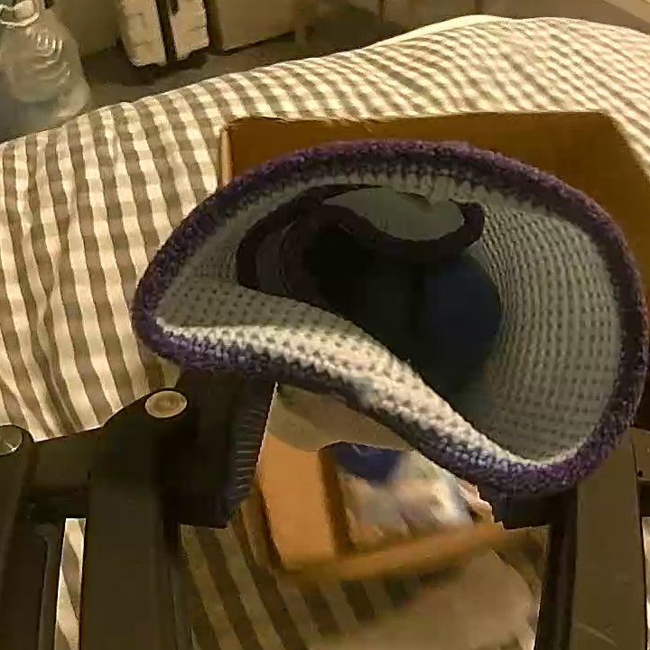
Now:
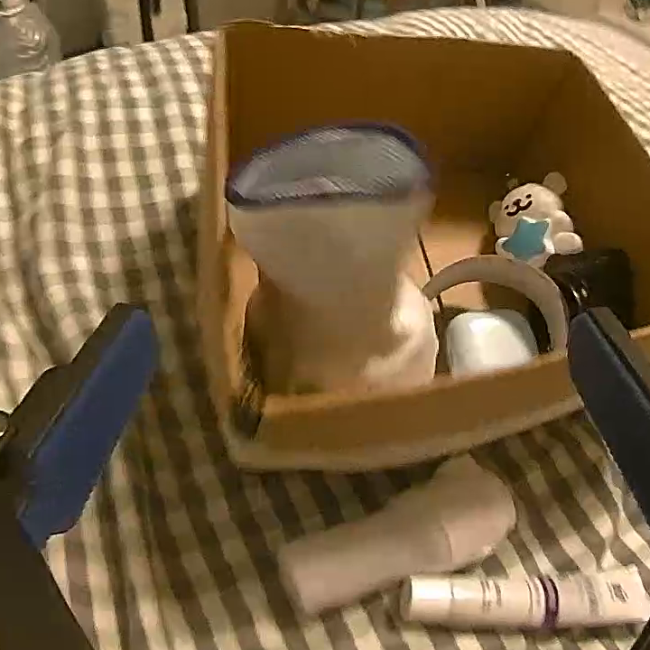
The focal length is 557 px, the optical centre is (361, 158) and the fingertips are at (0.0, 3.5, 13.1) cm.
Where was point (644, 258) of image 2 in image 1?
out of view
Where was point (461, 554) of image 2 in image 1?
[480, 642]
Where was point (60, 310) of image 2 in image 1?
[84, 415]
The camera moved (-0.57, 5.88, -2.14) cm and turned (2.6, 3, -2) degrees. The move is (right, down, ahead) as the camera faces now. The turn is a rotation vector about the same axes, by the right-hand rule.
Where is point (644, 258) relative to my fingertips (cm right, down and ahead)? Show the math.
In image 1: out of view, so can't triangulate
Depth by eye ≈ 26.7 cm
Right of the camera ≈ 15.1 cm
Down from the camera ≈ 5.3 cm
Offset = (right, down, depth) - fingertips = (15.1, 5.3, 26.7) - (0.0, 3.5, 13.1) = (15.1, 1.8, 13.6) cm
Between the fingers? no
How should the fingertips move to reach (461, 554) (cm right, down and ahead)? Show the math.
In image 1: (480, 642)
Lens distortion: too large to triangulate
Depth by eye ≈ 18.2 cm
Right of the camera ≈ 4.1 cm
Down from the camera ≈ 16.1 cm
Offset = (right, down, depth) - fingertips = (4.1, 16.1, 18.2) - (0.0, 3.5, 13.1) = (4.1, 12.6, 5.1) cm
Between the fingers? no
